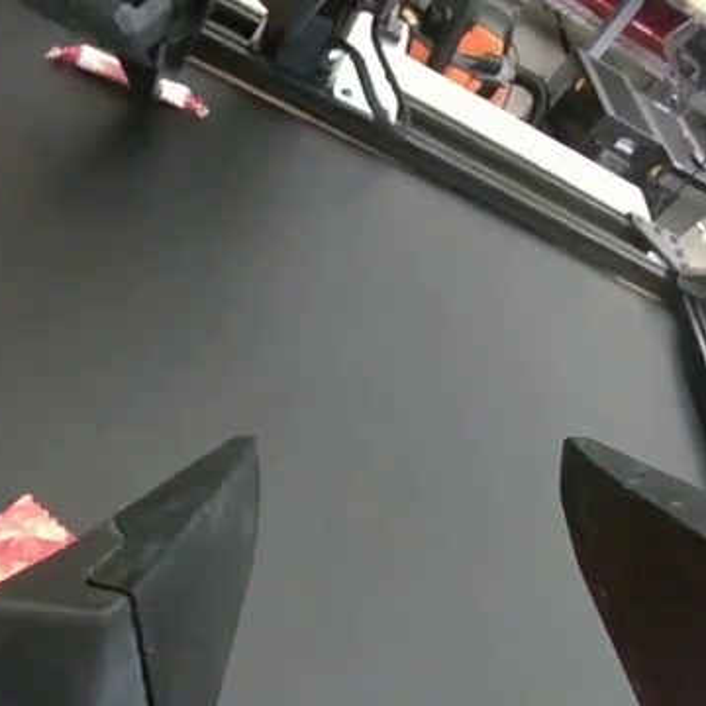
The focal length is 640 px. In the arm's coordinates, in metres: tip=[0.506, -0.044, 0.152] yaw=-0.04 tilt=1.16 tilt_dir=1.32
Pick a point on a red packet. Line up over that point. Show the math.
Red packet: pixel (22, 536)
Where the gripper would land: (187, 692)
Offset right in the picture ≈ -0.066 m
Offset up in the picture ≈ 0.038 m
Picture right, in the arm's axes = (cos(yaw), sin(yaw)) = (cos(-0.04), sin(-0.04)) = (0.999, -0.040)
Picture up, in the arm's axes = (-sin(yaw), cos(yaw)) = (0.040, 0.999)
Move = offset right × picture right + offset up × picture up = -0.066 × (0.999, -0.040) + 0.038 × (0.040, 0.999) = (-0.064, 0.041) m
New position = tip + move = (0.506, -0.044) + (-0.064, 0.041) = (0.442, -0.003) m
Length of the move = √((-0.064)² + 0.041²) = 0.076 m
Already lined up (within 0.02 m)? 0.076 ≥ 0.02, so no
